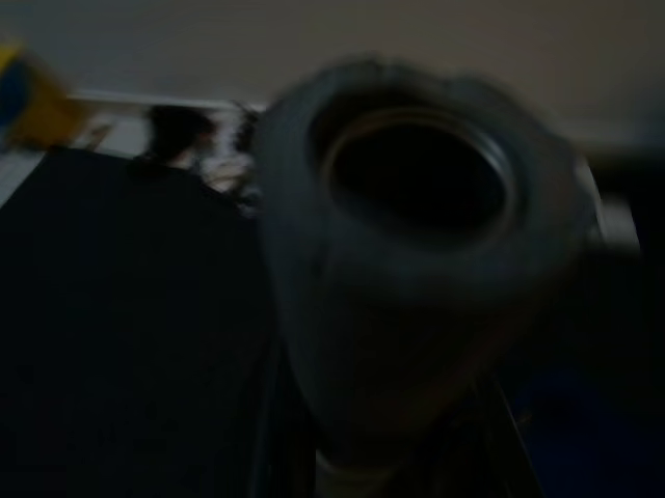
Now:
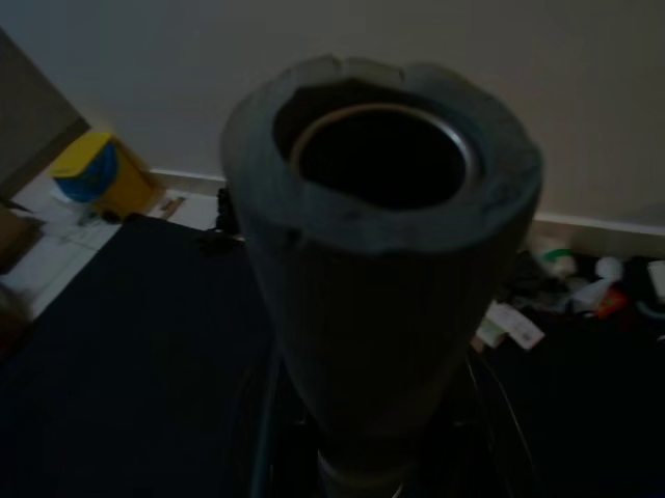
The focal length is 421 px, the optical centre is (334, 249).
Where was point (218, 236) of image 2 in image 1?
[149, 162]
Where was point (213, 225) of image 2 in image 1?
[145, 152]
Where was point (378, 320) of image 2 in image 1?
on the gripper
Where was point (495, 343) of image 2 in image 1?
hidden
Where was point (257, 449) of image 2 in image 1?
on the gripper
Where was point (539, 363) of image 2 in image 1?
hidden
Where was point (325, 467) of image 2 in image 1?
on the gripper
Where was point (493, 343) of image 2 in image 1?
hidden
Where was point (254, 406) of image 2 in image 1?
on the gripper
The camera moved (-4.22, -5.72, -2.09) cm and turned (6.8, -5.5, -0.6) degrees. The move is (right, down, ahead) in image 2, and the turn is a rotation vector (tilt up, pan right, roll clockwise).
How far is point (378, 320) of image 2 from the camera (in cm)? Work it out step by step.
Match in image 1: it moves with the camera, so can't triangulate
Estimated depth: about 5.0 cm
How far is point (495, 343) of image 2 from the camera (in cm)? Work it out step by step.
Match in image 1: hidden, so can't triangulate
Estimated depth: about 70.4 cm
